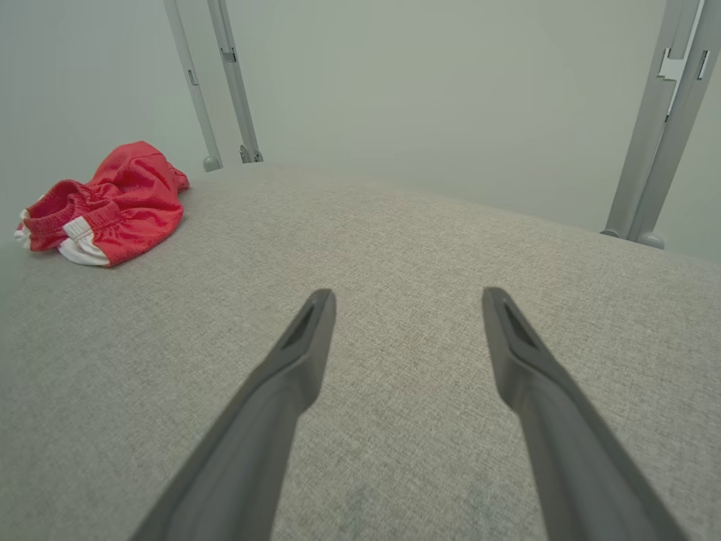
* **the point at column 212, row 371 z distance from camera:** 224 mm
* **the point at column 409, row 292 distance to camera:** 260 mm
* **camera-nearest of the point at column 30, row 236 and the point at column 493, row 448:** the point at column 493, row 448
* **the point at column 92, row 336 depth (from camera):** 270 mm
* **the point at column 23, row 419 to the point at column 92, row 336 straight line:** 62 mm
* **the point at column 30, row 236 distance from the point at column 409, row 292:** 373 mm
